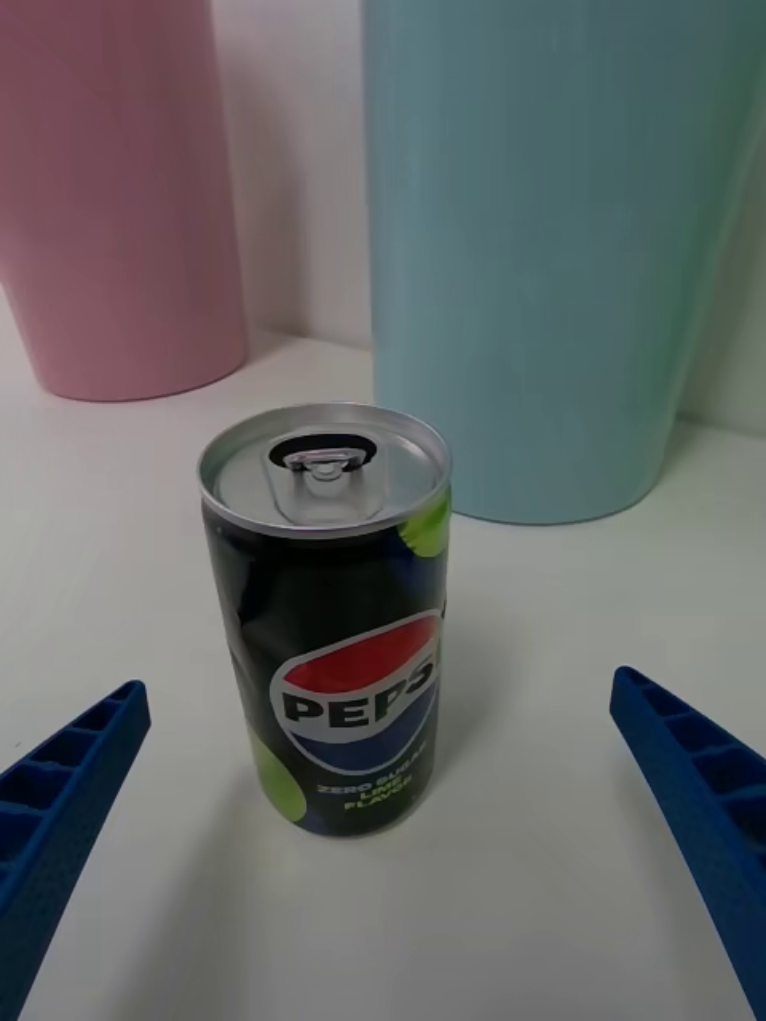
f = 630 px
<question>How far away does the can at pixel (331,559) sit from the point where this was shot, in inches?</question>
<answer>around 4.4 in</answer>
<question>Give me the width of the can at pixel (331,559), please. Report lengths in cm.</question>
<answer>around 4.7 cm</answer>
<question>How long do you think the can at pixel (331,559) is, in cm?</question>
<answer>around 11.0 cm</answer>
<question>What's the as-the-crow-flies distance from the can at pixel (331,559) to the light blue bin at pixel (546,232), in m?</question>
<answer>around 0.160 m</answer>
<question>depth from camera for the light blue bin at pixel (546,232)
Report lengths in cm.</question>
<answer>around 21.4 cm</answer>
